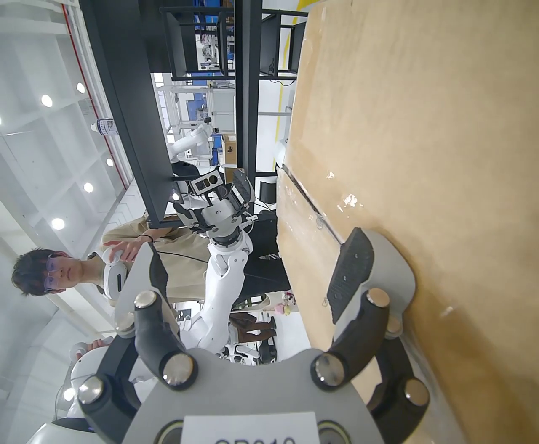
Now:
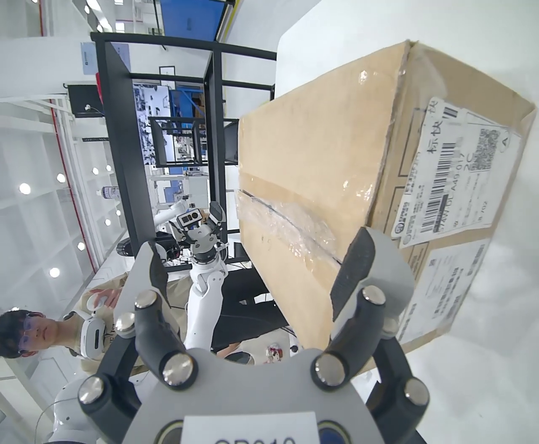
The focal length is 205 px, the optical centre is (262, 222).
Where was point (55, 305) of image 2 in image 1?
[93, 218]
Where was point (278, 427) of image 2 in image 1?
on the gripper
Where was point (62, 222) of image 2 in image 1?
[89, 136]
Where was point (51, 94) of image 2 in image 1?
out of view
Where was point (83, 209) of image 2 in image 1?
[107, 123]
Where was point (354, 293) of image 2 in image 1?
on the gripper
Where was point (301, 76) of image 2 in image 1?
out of view
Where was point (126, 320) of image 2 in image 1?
on the gripper
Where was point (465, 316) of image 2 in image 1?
out of view
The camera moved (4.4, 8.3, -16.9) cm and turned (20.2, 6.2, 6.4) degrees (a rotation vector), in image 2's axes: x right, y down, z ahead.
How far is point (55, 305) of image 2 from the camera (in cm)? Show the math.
Same point in image 1: (93, 218)
Lens distortion: too large to triangulate
Depth ≈ 393.6 cm
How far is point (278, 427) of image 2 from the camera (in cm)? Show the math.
Same point in image 1: it moves with the camera, so can't triangulate
Depth ≈ 4.6 cm
